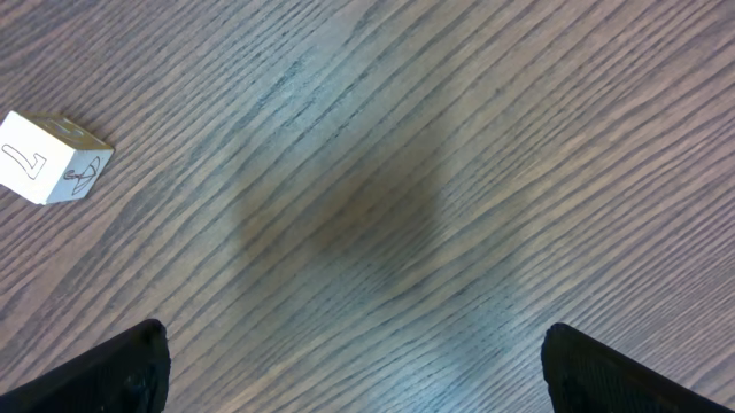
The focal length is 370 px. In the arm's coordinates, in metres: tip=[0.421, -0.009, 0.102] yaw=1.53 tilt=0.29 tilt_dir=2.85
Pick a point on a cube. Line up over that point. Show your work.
Cube: at (54, 158)
Spot straight below the gripper: (350, 241)
Gap right in the picture ≈ -0.128 m
Gap up in the picture ≈ 0.044 m
Picture right, in the arm's axes = (cos(yaw), sin(yaw)) = (cos(1.53), sin(1.53)) = (0.041, 0.999)
Picture up, in the arm's axes = (-sin(yaw), cos(yaw)) = (-0.999, 0.041)
Move = gap right × picture right + gap up × picture up = -0.128 × (0.041, 0.999) + 0.044 × (-0.999, 0.041) = (-0.049, -0.126) m
New position = tip + move = (0.421, -0.009) + (-0.049, -0.126) = (0.372, -0.135) m
Distance to move = √((-0.049)² + (-0.126)²) = 0.135 m
Already lined up (within 0.02 m)? 0.135 ≥ 0.02, so no
